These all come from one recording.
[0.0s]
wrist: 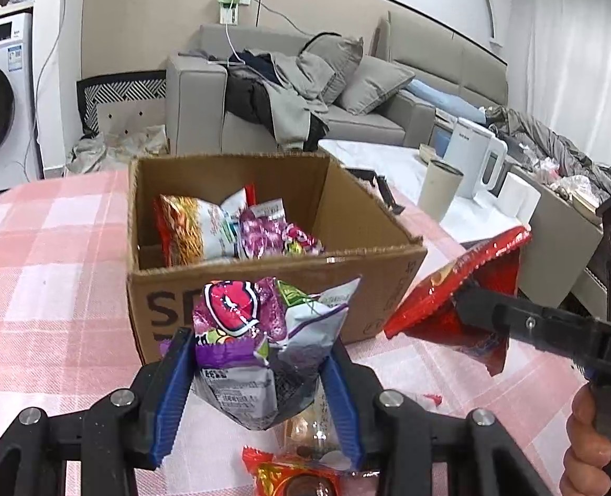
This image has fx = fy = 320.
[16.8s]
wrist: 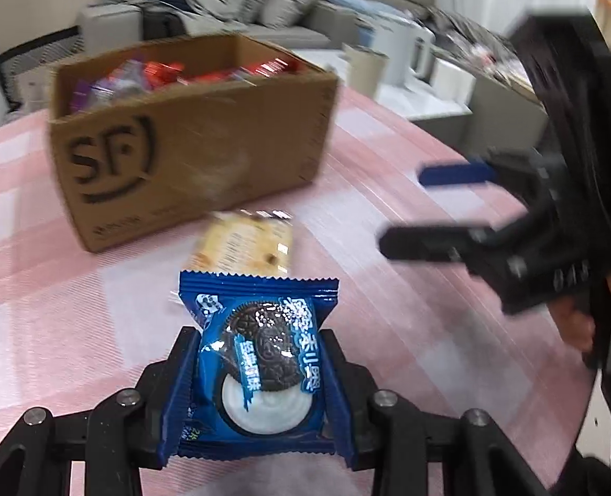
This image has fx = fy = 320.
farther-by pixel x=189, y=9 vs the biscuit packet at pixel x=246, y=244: 1.12 m
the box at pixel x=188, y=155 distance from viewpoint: 0.23 m
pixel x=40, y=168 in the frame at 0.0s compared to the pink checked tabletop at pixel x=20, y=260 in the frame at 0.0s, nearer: the pink checked tabletop at pixel x=20, y=260 in the frame at 0.0s
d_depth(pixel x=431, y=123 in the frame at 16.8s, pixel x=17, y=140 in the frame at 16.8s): 0.65 m
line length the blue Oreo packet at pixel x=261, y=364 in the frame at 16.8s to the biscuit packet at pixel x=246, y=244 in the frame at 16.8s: 0.15 m
